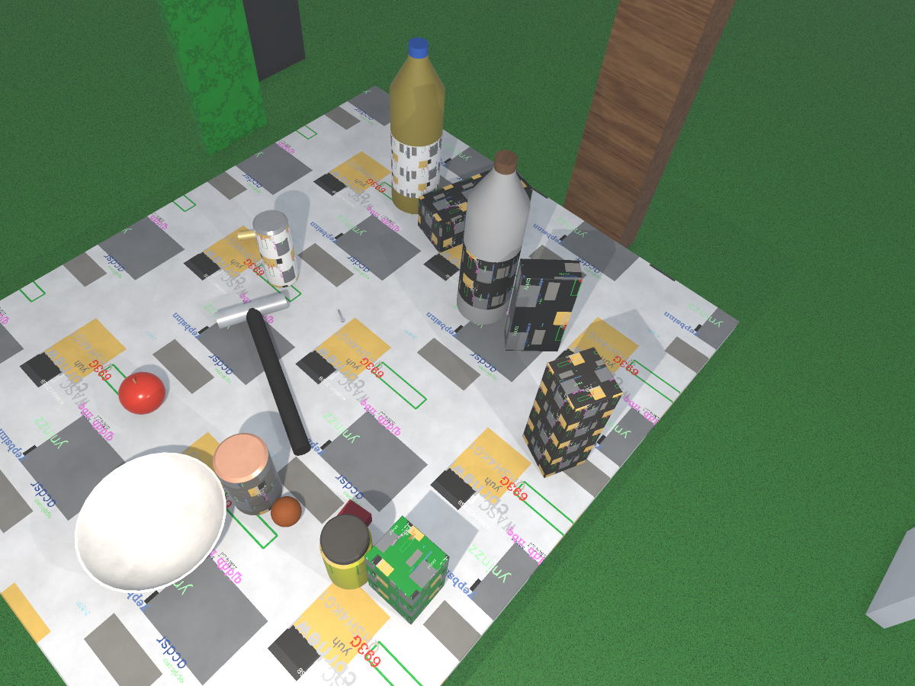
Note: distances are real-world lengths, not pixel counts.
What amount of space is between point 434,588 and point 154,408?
473mm

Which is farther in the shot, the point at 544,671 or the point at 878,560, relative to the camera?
the point at 878,560

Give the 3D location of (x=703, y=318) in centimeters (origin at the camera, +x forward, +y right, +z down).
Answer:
(113.1, 41.9, -4.1)

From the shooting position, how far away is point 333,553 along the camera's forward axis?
75.0 cm

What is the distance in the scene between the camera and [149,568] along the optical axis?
83.8cm

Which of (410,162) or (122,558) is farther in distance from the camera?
(410,162)

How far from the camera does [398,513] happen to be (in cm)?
90.6

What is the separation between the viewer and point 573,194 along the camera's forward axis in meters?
2.338

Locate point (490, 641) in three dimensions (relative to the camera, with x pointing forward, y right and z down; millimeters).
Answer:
(1683, 84, 757)

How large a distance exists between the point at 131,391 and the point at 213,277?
0.863 feet

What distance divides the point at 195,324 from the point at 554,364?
0.591 m

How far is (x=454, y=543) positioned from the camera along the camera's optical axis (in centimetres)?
88.8

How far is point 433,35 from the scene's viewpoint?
3162mm

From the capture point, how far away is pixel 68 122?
2.650 meters

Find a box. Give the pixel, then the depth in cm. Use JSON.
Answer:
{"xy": [406, 568], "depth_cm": 73.9}

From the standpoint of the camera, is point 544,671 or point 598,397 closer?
point 598,397

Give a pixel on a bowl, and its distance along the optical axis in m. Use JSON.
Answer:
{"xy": [150, 522], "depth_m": 0.872}

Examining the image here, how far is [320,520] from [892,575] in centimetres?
168.7

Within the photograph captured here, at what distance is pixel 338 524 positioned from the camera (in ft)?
2.525
